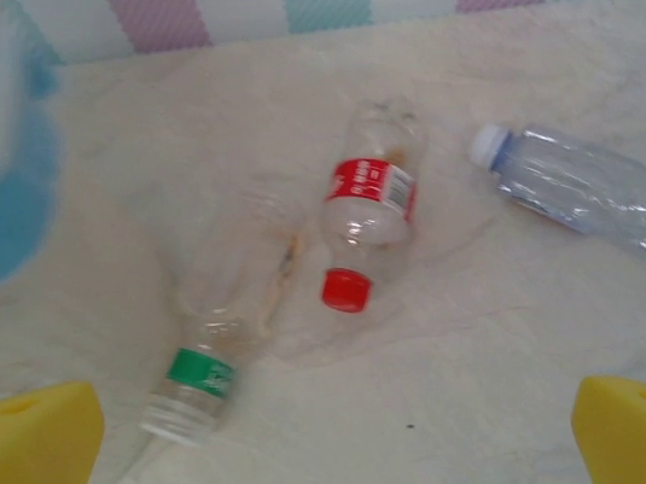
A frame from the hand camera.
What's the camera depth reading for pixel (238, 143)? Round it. The depth is 42cm.
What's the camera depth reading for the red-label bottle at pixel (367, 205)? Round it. The depth is 30cm.
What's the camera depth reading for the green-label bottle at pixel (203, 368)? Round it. The depth is 28cm.
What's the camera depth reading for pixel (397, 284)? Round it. The depth is 34cm.
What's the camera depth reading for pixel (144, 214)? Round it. The depth is 40cm.
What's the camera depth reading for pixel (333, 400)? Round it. The depth is 30cm.
